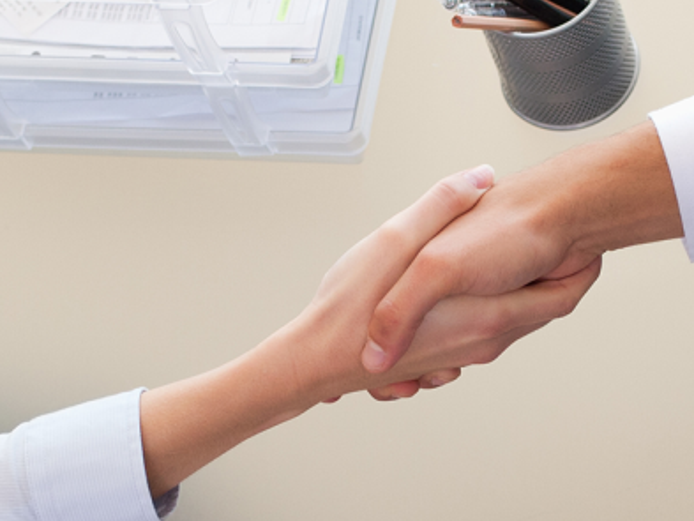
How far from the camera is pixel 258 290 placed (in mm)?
946

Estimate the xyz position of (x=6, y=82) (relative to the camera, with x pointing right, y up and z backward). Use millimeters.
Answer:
(-291, 152, -1018)

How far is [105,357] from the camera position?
37.8 inches

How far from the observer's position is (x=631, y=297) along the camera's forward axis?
86cm

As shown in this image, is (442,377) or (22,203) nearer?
(442,377)

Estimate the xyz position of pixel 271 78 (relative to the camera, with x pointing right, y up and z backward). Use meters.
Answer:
(-0.06, 0.14, -0.90)

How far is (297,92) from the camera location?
0.97 meters

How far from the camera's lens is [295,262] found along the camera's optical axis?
0.94 meters

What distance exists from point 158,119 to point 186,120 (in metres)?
0.02

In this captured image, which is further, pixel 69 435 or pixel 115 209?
pixel 115 209

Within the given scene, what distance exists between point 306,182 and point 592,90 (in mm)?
246

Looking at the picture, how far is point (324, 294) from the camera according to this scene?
0.87 m

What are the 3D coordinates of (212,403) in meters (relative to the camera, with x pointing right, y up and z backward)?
(-0.10, -0.10, -0.85)

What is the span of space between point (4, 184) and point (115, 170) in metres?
0.11

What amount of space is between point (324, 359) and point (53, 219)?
1.01 feet

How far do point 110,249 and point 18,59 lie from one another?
0.17 m

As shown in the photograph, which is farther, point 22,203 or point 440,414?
point 22,203

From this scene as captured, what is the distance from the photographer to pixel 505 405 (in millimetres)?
855

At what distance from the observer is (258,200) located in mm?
974

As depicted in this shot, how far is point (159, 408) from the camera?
2.83ft

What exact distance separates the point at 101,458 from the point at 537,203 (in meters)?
0.36
